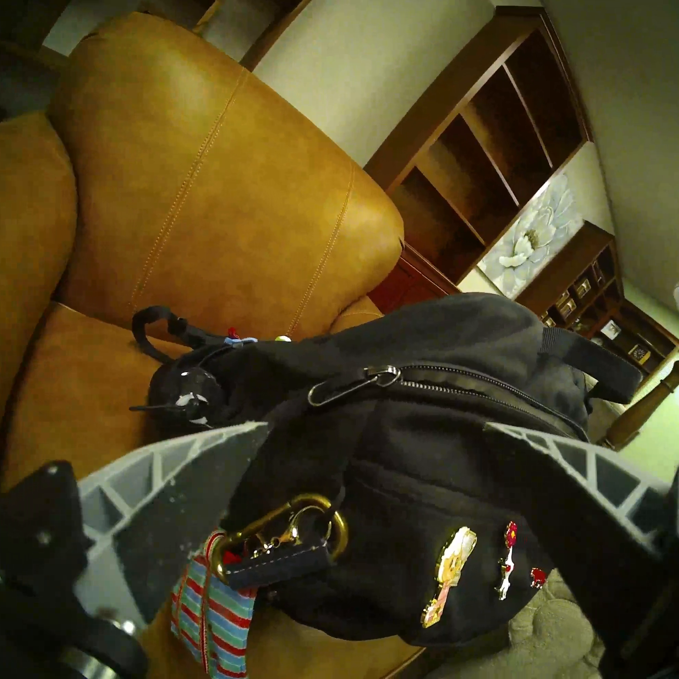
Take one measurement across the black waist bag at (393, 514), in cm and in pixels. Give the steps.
Real size: about 17.3 cm
Endpoints: (385, 316), (398, 634)
Size in pixels = sqrt((398 - 385)^2 + (634 - 316)^2) = 318 px
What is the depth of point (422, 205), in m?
2.021
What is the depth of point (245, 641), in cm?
13.9
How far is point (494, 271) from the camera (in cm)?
276.2
